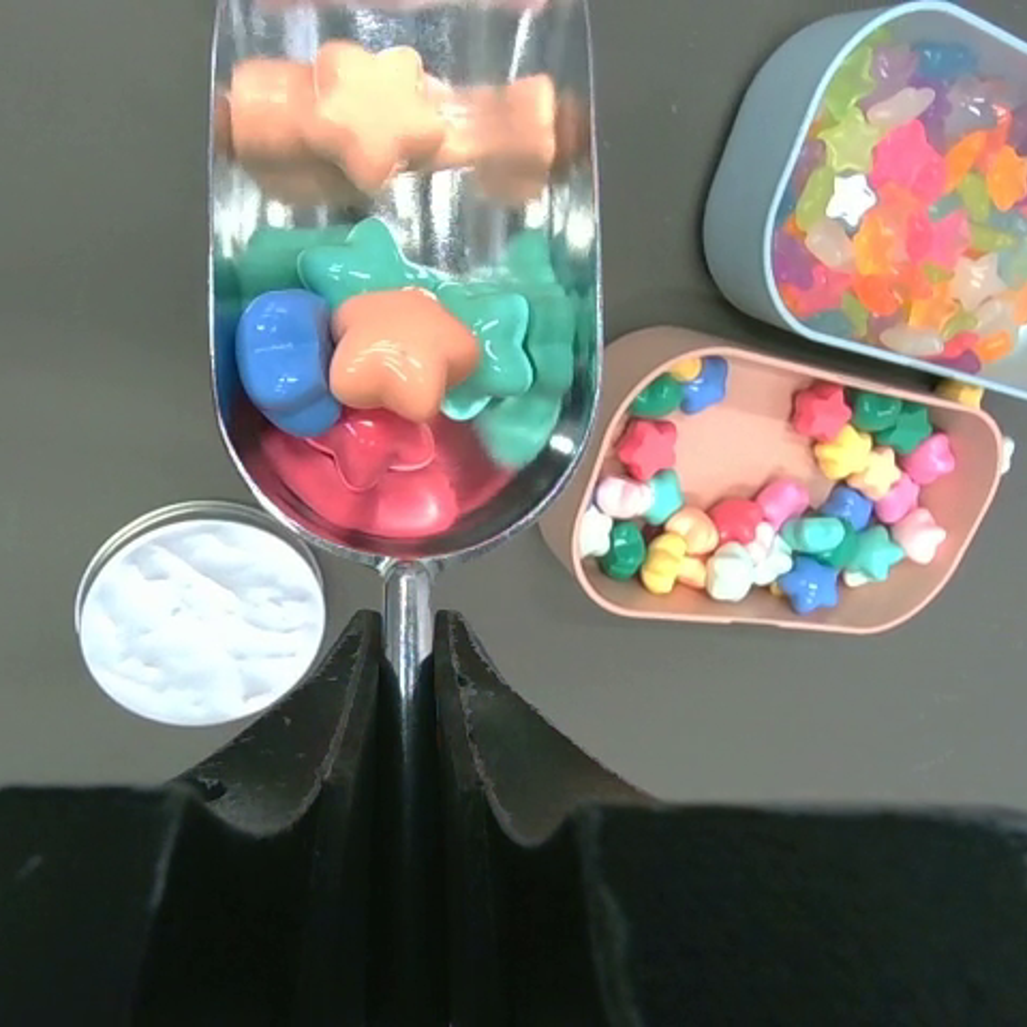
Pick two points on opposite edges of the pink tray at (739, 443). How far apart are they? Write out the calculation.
True size: about 10.6 cm
Edge pixels: (738, 622), (806, 365)
Size in the image = sqrt((806 - 738)^2 + (622 - 365)^2) = 266 px
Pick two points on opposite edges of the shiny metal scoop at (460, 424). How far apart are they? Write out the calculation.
True size: about 5.5 cm
Edge pixels: (221, 424), (591, 424)
Size in the image = 591 - 221 = 370 px
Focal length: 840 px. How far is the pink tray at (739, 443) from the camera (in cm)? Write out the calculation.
Depth = focal length * true size / size in the image = 840 * 10.6 / 266 = 33.5 cm
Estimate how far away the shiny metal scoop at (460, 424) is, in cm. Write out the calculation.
Depth = focal length * true size / size in the image = 840 * 5.5 / 370 = 12.5 cm
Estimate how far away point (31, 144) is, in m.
0.227
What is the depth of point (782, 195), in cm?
25.6
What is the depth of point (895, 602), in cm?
36.1
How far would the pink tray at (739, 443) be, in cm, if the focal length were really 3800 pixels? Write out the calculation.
Depth = focal length * true size / size in the image = 3800 * 10.6 / 266 = 151.4 cm
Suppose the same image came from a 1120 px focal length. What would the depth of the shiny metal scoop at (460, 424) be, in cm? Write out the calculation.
Depth = focal length * true size / size in the image = 1120 * 5.5 / 370 = 16.6 cm
